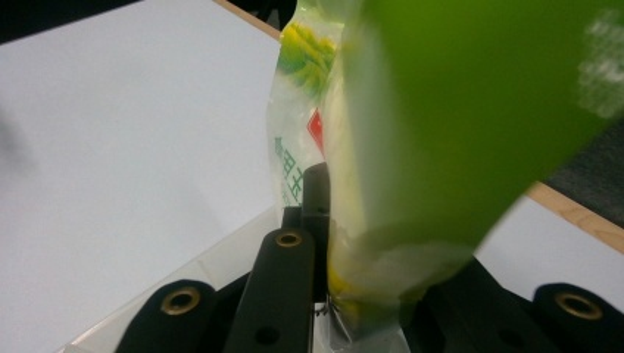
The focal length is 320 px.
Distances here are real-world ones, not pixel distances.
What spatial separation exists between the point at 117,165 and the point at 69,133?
0.089m

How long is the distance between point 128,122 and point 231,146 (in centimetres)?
13.3

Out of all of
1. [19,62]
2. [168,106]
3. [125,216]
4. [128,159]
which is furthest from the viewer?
[19,62]

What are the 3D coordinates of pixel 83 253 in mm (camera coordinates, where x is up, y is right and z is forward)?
(-66, -193, 268)

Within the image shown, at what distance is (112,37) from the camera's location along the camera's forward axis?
494mm

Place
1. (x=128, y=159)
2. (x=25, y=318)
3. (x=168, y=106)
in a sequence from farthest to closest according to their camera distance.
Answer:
(x=168, y=106) → (x=128, y=159) → (x=25, y=318)

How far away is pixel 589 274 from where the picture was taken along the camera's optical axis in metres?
0.247

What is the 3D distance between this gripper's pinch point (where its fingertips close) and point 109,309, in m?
0.224

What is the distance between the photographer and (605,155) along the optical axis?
1198 millimetres

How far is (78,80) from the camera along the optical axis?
1.397 ft

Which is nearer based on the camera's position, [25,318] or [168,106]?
[25,318]

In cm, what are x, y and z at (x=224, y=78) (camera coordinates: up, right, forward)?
(12.8, -11.4, 41.9)

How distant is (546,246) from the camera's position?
262mm

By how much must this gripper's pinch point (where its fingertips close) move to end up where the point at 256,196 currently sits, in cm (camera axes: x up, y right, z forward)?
(-1.2, -6.0, 18.8)

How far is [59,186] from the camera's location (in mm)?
314

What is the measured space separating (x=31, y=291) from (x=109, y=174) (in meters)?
0.119

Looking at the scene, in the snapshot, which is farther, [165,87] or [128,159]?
[165,87]

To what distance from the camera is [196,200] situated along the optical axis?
29.8 centimetres

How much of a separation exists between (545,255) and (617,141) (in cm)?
141.5

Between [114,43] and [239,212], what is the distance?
385 millimetres

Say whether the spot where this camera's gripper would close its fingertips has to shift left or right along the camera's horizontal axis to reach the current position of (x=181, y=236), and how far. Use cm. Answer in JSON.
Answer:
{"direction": "left", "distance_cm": 12.1}

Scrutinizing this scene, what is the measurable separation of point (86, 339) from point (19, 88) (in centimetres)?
37.1

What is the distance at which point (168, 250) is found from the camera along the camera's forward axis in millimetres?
268

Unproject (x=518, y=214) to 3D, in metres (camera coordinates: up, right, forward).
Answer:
(-0.034, 0.183, 0.281)

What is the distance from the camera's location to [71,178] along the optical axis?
0.319 metres

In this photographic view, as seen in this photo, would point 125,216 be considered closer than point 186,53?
Yes

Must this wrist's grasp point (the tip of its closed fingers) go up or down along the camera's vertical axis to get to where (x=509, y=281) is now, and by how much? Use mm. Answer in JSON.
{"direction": "down", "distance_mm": 75}
